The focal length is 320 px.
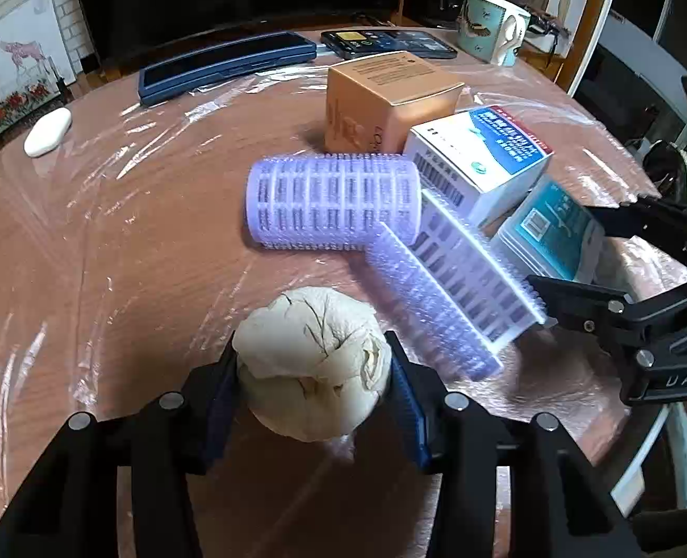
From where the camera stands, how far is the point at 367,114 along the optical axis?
0.442 feet

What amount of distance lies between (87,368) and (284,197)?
119 mm

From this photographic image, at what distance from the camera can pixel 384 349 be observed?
0.103 m

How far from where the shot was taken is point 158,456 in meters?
0.052

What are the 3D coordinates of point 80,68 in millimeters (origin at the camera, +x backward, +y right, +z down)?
(-800, -1117, -913)

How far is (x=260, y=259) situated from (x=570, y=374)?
0.166m

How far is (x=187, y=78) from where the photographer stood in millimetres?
195

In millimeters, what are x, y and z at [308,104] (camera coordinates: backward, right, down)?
(-202, -23, -123)

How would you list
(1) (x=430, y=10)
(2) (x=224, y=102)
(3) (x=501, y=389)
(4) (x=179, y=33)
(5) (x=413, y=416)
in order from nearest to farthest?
(5) (x=413, y=416) < (3) (x=501, y=389) < (2) (x=224, y=102) < (4) (x=179, y=33) < (1) (x=430, y=10)

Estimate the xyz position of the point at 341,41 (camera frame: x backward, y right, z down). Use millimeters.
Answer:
(-255, 4, -235)

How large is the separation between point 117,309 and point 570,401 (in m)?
0.224

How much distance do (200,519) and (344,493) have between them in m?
0.056

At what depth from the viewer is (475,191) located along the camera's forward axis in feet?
0.385

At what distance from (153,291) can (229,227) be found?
0.160ft

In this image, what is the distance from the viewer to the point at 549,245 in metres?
0.128

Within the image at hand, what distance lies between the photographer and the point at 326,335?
102 mm

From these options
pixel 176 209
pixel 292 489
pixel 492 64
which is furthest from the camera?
pixel 492 64

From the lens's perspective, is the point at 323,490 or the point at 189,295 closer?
the point at 323,490

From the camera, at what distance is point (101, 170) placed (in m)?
0.161

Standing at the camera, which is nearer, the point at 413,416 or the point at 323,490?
the point at 413,416

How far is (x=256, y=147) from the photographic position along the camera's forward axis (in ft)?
0.581

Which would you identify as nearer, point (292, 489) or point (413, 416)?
point (413, 416)

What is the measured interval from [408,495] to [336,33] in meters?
0.381
